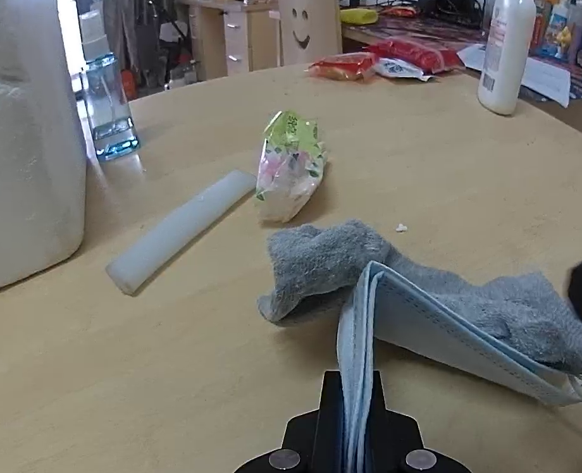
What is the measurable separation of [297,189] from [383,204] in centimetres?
5.7

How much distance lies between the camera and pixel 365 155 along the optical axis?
28.0cm

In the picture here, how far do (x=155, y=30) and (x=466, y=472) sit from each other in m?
3.25

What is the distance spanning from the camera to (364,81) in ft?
1.40

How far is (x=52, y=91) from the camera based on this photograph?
0.649 ft

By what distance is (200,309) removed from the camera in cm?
17.3

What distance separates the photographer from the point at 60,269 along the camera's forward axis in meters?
0.20

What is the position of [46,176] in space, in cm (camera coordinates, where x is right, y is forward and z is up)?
(-13.0, 17.5, 3.5)

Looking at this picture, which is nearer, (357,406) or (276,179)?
(357,406)

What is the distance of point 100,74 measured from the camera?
0.878 feet

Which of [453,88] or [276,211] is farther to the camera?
[453,88]

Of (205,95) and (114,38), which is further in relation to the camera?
(114,38)

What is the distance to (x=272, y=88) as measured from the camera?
414 mm

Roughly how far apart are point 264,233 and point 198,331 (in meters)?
0.07

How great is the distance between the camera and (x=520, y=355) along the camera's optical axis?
10.2 cm

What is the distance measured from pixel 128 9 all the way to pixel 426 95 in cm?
320.5

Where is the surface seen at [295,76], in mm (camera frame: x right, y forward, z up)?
(1, 445, 194)
